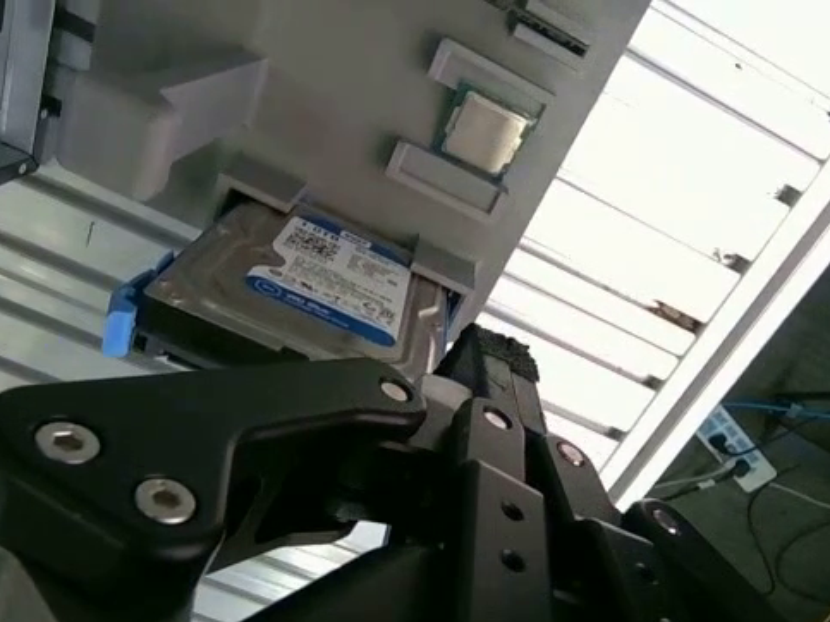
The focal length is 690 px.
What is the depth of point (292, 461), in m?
0.098
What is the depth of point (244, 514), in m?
0.094
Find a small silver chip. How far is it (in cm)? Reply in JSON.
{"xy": [483, 136], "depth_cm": 31.4}
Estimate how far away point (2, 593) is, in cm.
7.2
